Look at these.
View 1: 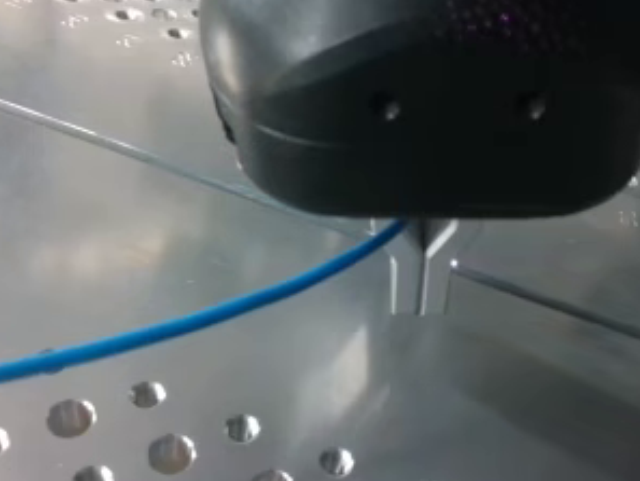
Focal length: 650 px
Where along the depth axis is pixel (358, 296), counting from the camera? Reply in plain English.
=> The distance between the lens and pixel (358, 296) is 16.5 cm.
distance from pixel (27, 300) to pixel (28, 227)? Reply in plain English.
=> A straight line from pixel (27, 300) to pixel (28, 227) would be 2.3 cm long.
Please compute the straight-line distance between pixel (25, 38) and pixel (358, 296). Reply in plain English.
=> The segment joining pixel (25, 38) and pixel (358, 296) has a length of 14.1 cm.
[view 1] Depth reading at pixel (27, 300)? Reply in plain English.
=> Pixel (27, 300) appears at a camera distance of 14.5 cm.
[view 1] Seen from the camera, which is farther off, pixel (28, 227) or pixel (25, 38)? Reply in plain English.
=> Measured from the camera, the farther of pixel (28, 227) and pixel (25, 38) is pixel (25, 38).
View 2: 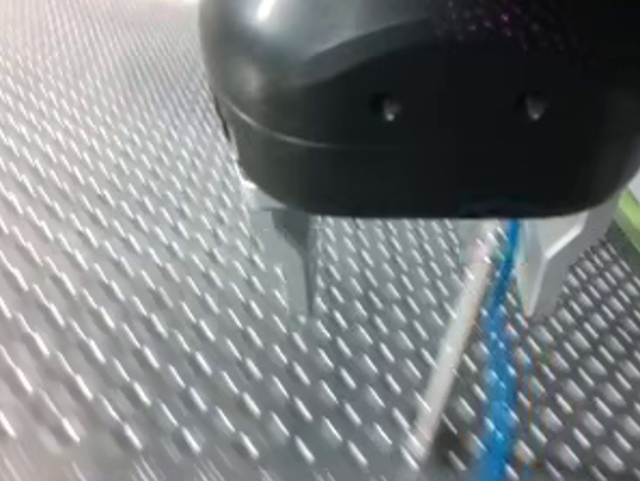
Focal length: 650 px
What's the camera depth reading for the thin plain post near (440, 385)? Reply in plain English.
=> The distance between the lens and the thin plain post near (440, 385) is 23.5 cm.
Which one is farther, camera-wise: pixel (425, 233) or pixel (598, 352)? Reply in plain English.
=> Between pixel (425, 233) and pixel (598, 352), the more distant from the lens is pixel (425, 233).
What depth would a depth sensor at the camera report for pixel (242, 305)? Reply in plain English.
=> Pixel (242, 305) is at a depth of 30.4 cm.
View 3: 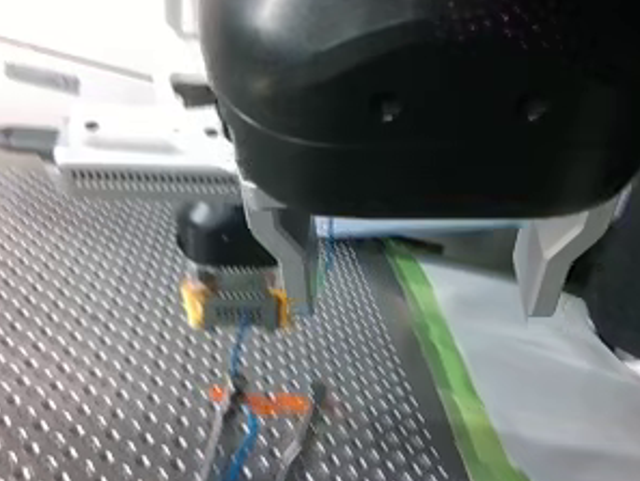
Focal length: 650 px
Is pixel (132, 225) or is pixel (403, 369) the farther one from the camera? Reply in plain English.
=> Between pixel (132, 225) and pixel (403, 369), the one lying at greater depth is pixel (132, 225).
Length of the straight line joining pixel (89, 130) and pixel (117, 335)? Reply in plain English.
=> Straight-line distance, pixel (89, 130) to pixel (117, 335): 27.0 cm.
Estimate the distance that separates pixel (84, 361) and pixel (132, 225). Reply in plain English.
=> The Euclidean distance from pixel (84, 361) to pixel (132, 225) measures 24.7 cm.
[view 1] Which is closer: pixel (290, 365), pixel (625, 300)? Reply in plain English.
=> Between pixel (290, 365) and pixel (625, 300), the lens is nearest to pixel (290, 365).
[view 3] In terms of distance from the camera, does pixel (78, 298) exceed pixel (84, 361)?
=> Yes
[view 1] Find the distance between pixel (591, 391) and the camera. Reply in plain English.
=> Relative to the camera, pixel (591, 391) sits at a depth of 15.6 cm.
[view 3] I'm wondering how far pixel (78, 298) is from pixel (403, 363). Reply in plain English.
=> A straight line from pixel (403, 363) to pixel (78, 298) would be 27.7 cm long.
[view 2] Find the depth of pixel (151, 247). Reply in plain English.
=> The estimated depth of pixel (151, 247) from the camera is 33.1 cm.
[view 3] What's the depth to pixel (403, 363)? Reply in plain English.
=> The range from the camera to pixel (403, 363) is 58.1 cm.
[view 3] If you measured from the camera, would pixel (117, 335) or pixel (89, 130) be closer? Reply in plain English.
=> Of pixel (89, 130) and pixel (117, 335), the one nearer the lens is pixel (89, 130).
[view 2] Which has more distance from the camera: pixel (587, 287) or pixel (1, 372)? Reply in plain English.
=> Seen from the camera, of pixel (1, 372) and pixel (587, 287) the further one is pixel (587, 287).
